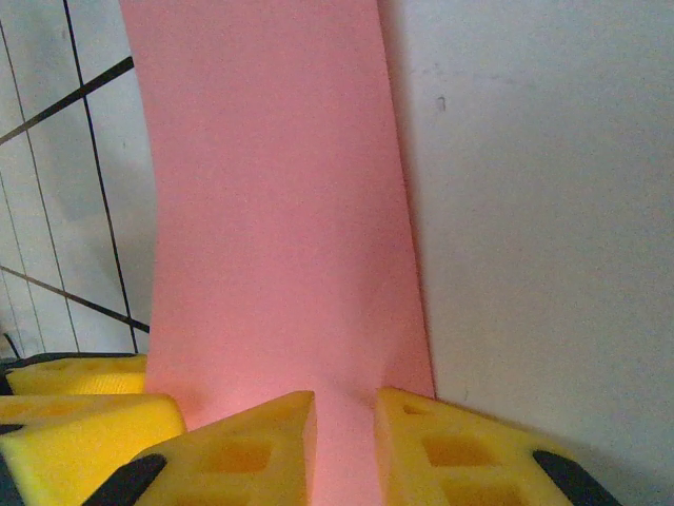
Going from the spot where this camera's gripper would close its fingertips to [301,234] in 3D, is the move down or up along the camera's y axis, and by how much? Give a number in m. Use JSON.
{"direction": "up", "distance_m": 0.040}

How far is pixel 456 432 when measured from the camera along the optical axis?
0.07 m

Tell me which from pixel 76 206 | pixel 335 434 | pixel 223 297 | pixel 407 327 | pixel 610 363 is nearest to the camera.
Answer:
pixel 610 363

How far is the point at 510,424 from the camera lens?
73mm

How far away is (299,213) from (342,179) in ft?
0.05

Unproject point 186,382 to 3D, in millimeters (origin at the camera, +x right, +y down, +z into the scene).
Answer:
(-52, 43, 144)

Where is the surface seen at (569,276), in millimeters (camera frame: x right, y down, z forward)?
(35, 3, 62)

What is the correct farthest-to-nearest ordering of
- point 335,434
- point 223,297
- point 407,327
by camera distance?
point 223,297 → point 335,434 → point 407,327

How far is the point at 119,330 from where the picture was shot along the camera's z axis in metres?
0.20

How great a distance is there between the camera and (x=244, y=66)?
9.9cm

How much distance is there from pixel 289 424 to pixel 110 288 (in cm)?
16.0

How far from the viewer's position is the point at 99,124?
0.541 ft

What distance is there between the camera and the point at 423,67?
70 millimetres

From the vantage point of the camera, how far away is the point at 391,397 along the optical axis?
0.08m

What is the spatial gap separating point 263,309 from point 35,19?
184 millimetres

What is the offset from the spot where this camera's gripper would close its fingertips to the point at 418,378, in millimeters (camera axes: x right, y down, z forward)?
(14, -10, -9)

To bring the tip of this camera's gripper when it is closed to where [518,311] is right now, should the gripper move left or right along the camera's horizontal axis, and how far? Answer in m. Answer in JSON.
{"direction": "right", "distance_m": 0.028}

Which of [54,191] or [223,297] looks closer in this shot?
[223,297]

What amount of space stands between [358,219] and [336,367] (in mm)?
37

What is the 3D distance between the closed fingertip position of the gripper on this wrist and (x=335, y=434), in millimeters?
16

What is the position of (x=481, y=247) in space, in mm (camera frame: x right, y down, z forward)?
(24, -2, 70)

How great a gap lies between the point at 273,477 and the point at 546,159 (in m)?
0.06

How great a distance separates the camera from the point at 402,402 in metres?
0.08

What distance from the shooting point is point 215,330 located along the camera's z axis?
5.21 inches

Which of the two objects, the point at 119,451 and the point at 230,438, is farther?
the point at 119,451

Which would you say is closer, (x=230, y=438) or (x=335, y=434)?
(x=230, y=438)

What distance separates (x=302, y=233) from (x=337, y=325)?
0.074 feet
